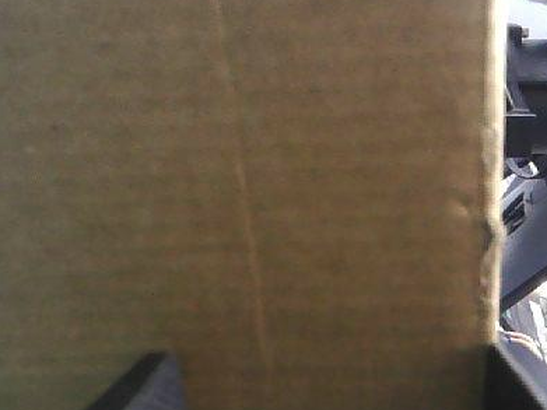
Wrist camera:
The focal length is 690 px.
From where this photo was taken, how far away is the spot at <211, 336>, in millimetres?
116 mm
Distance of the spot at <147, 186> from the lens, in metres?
0.110 m
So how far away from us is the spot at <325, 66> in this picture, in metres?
0.101 m
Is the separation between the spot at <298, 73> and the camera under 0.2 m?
yes
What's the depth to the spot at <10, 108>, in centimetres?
11.0 cm
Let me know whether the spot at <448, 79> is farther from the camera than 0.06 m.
yes
